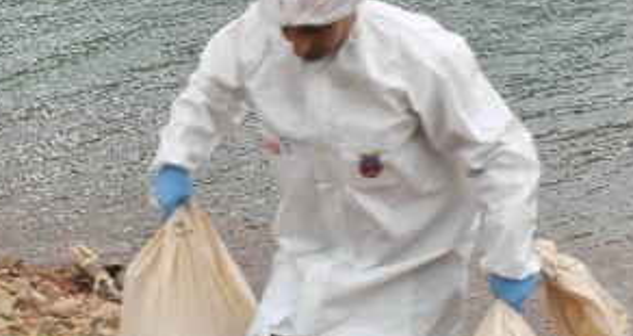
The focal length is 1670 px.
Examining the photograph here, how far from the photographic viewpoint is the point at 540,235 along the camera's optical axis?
41.5ft

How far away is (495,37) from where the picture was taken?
21.8 m

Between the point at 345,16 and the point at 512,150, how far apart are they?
553 millimetres

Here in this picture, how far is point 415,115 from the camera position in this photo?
4406mm

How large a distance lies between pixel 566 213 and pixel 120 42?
10244 millimetres

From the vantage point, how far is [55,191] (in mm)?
14137

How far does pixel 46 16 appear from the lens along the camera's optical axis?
2472 cm

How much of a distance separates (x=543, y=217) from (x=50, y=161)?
484cm

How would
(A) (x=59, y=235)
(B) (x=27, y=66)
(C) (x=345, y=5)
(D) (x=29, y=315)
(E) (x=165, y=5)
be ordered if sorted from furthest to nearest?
1. (E) (x=165, y=5)
2. (B) (x=27, y=66)
3. (A) (x=59, y=235)
4. (D) (x=29, y=315)
5. (C) (x=345, y=5)

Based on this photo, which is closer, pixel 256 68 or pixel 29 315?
pixel 256 68

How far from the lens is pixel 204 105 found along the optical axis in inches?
187

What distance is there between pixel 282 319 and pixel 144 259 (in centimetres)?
48

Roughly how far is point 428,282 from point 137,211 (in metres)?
9.04

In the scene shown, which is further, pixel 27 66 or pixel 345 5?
pixel 27 66

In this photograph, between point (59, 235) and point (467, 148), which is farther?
point (59, 235)

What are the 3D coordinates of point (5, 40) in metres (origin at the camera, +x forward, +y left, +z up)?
(22.41, 4.20, 1.73)

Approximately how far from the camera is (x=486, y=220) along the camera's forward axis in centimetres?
437

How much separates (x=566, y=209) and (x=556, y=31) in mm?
9224

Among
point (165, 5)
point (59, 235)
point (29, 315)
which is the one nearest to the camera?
point (29, 315)

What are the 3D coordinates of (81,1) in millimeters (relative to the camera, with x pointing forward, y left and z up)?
(26466, 3738, 2658)

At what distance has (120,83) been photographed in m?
19.2

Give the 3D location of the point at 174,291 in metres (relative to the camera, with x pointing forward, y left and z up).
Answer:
(4.72, 0.40, -0.35)

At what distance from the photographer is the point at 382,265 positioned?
4.52 meters
